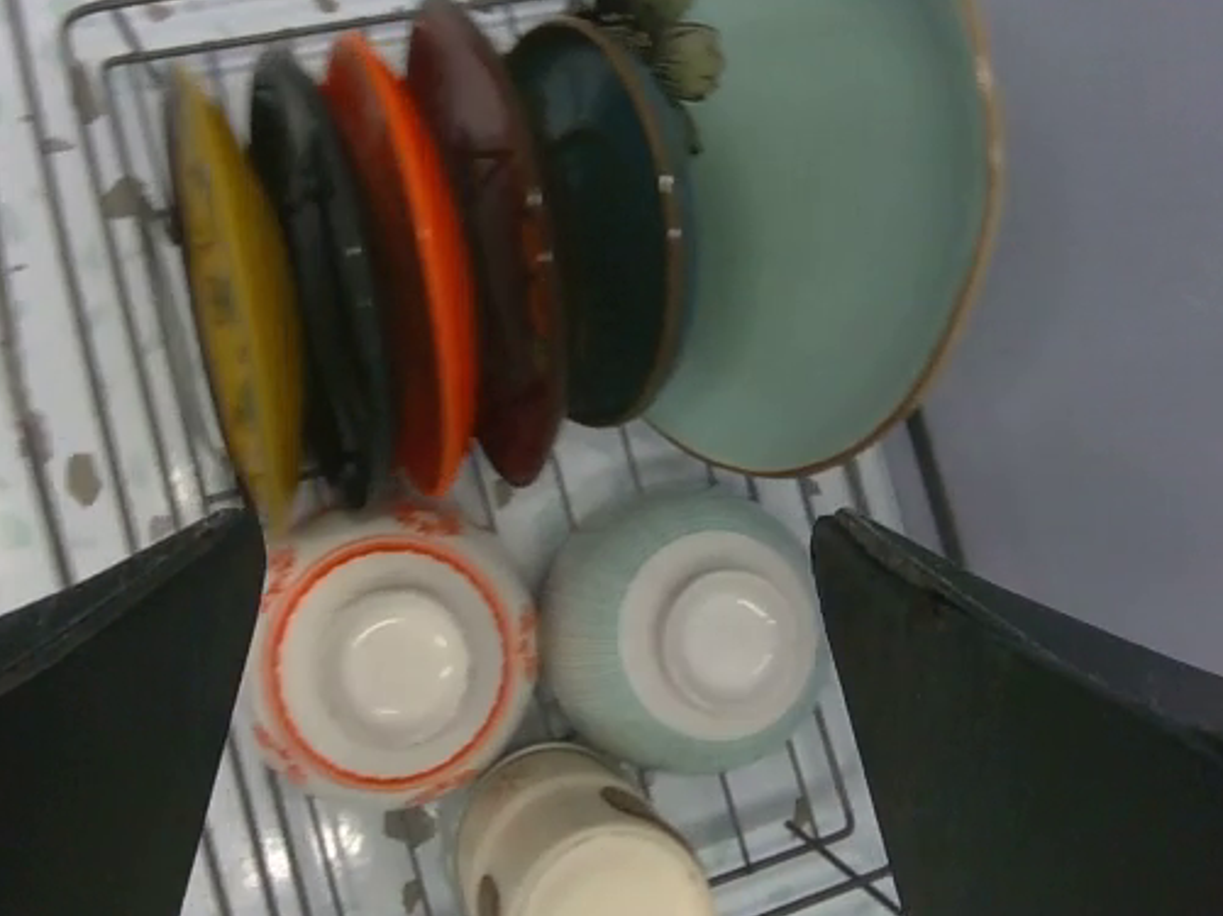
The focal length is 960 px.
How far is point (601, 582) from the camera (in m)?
0.340
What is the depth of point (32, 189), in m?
0.373
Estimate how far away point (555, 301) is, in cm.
25.1
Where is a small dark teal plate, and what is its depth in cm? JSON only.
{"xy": [606, 128], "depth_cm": 28.7}
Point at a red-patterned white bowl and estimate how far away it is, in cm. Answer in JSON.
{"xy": [394, 653], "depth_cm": 29.7}
